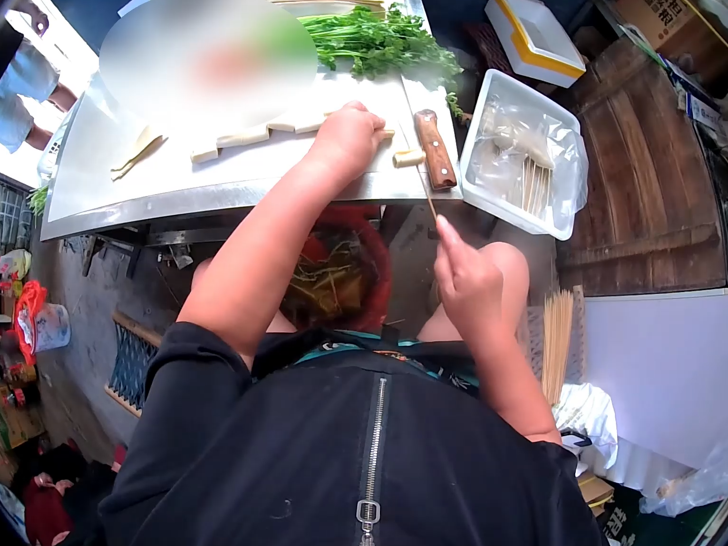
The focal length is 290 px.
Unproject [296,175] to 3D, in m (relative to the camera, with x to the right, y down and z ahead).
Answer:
(-0.067, -0.096, 0.273)

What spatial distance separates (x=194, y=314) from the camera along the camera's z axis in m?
0.23

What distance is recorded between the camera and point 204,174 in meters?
0.35

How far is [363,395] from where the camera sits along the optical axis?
26.1 centimetres

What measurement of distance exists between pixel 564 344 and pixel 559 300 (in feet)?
0.39

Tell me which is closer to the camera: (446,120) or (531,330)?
(446,120)

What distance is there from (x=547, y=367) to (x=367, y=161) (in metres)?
0.68

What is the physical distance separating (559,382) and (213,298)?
81.1cm

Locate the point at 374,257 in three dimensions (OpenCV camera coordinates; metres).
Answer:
(0.021, -0.032, 0.609)

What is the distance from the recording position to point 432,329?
1.709 feet

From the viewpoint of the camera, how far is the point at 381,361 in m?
0.30

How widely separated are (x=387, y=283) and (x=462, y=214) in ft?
1.47

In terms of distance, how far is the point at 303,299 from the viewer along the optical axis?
0.65 metres

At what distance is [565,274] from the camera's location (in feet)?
2.81

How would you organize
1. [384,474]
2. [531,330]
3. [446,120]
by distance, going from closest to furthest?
[384,474] < [446,120] < [531,330]

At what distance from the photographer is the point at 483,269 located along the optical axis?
0.29 m

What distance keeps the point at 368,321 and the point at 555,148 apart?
0.53 meters

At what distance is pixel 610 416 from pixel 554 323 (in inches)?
12.73

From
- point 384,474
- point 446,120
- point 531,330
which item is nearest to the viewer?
point 384,474

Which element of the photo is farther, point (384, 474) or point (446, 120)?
point (446, 120)

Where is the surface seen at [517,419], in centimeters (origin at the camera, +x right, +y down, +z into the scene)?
(17.7, 17.3, 27.6)

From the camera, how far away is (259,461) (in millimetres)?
167
